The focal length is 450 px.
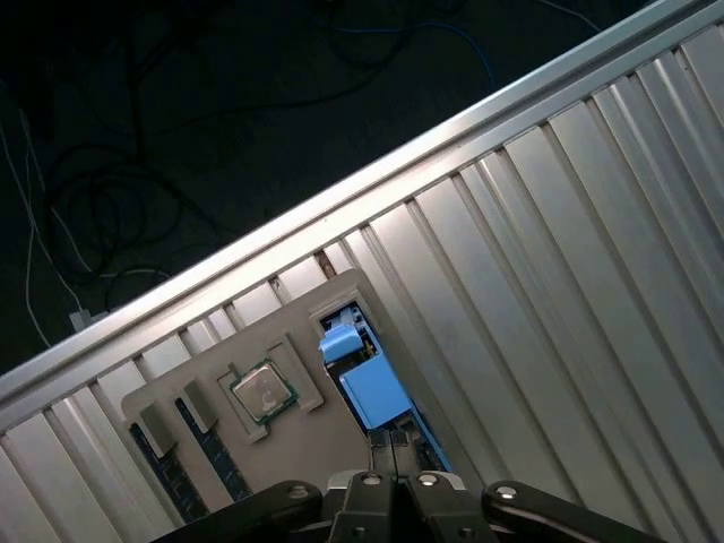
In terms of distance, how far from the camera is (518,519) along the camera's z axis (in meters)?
0.101

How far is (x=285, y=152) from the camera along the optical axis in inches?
44.65

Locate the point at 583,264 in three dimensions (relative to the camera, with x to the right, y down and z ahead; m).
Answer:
(0.172, -0.010, 0.347)

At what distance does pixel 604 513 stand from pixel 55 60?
55.95 inches

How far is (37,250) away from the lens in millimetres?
1144

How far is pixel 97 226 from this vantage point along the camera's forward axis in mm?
1137

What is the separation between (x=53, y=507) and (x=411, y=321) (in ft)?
1.010

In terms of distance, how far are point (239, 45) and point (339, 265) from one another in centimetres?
100.9

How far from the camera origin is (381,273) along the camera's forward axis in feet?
1.121

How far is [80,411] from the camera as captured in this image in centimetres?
33.7

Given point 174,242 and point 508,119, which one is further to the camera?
point 174,242

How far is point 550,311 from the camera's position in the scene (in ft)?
1.141

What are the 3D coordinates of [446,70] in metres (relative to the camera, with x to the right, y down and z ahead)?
(0.217, -0.532, 1.145)

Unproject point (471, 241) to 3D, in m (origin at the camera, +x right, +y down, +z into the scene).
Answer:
(0.084, -0.028, 0.344)

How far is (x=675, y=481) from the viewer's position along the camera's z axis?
14.00 inches

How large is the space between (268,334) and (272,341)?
11 millimetres

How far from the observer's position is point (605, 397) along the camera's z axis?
0.351m

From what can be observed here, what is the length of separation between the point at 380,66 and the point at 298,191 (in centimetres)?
38.4

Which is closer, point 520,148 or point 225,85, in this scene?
point 520,148

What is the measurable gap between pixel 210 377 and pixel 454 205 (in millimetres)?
223

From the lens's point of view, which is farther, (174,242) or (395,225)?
(174,242)
